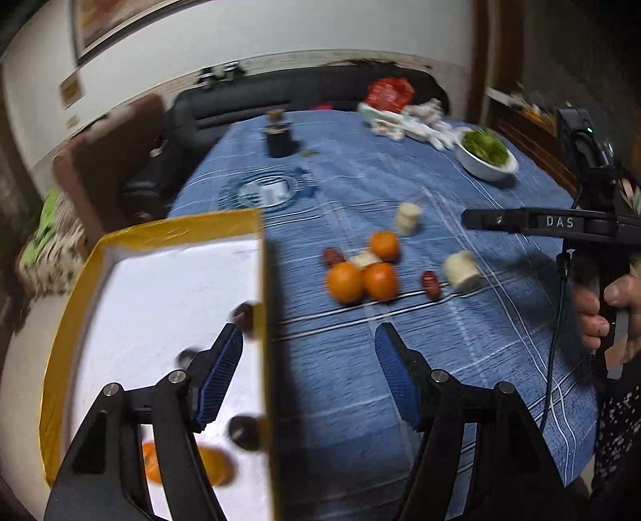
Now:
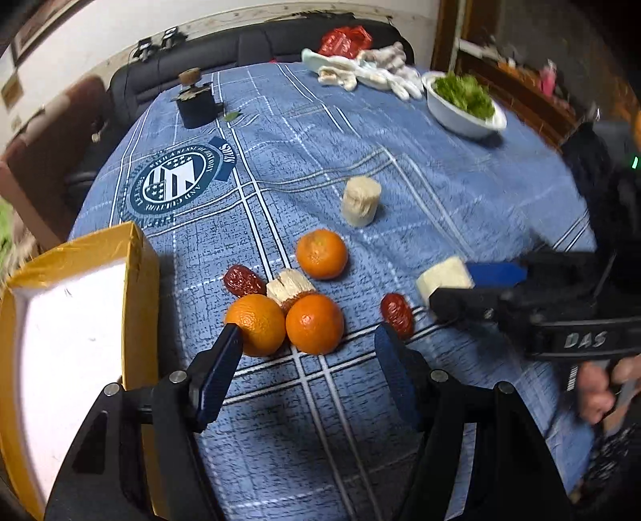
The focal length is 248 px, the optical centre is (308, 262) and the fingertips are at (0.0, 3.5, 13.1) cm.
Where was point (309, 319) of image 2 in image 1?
[380, 275]
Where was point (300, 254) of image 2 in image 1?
[371, 242]
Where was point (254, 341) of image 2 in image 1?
[346, 284]
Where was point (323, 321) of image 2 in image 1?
[388, 275]
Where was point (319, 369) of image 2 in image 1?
[380, 314]
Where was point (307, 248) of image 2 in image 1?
[375, 239]
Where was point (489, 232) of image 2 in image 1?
[494, 245]
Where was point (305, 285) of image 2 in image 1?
[376, 259]
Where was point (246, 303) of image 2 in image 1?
[341, 263]
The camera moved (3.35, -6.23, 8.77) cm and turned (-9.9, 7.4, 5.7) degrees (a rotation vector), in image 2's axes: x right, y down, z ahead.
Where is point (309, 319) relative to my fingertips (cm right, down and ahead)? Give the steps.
In image 1: (380, 275)
Lens distortion: small
Without the rotation = (380, 275) rotated by (9.9, -7.4, -5.7) degrees = (346, 227)
Disparity in y = 227 - 319 = -92 px
Pixels from centre = 227 - 262 = -35 px
Depth = (focal length · move down - pixels from centre · move ahead) / disparity = (248 · (-6.23) - (-35) · 8.77) / (-92) = (-1545.04 - (-306.95)) / (-92) = -1238.09 / (-92) = 13.5 cm
Right of the camera = (x - centre x) · depth / focal length = (309 - 308) · 13.5 / 248 = 0.1 cm
Down from the camera = (y - centre y) · depth / focal length = (319 - 262) · 13.5 / 248 = 3.1 cm
Offset = (right, down, depth) - fingertips = (0.1, 3.1, 13.5) - (0.0, 3.5, 13.1) = (0.1, -0.4, 0.4) cm
Is that point where the fingertips would close? maybe
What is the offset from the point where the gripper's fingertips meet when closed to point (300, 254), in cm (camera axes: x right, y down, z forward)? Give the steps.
In image 1: (371, 242)
Lens distortion: small
Without the rotation = (371, 242) rotated by (9.9, -7.4, -5.7) degrees = (335, 194)
Disparity in y = 194 - 254 = -60 px
Pixels from centre = 194 - 262 = -68 px
Depth = (focal length · move down - pixels from centre · move ahead) / disparity = (248 · (-6.23) - (-68) · 8.77) / (-60) = (-1545.04 - (-596.36)) / (-60) = -948.68 / (-60) = 15.8 cm
Right of the camera = (x - centre x) · depth / focal length = (300 - 308) · 15.8 / 248 = -0.5 cm
Down from the camera = (y - centre y) · depth / focal length = (254 - 262) · 15.8 / 248 = -0.5 cm
Offset = (right, down, depth) - fingertips = (-0.5, -0.5, 15.8) - (0.0, 3.5, 13.1) = (-0.5, -4.0, 2.7) cm
Is that point where the fingertips would close? no
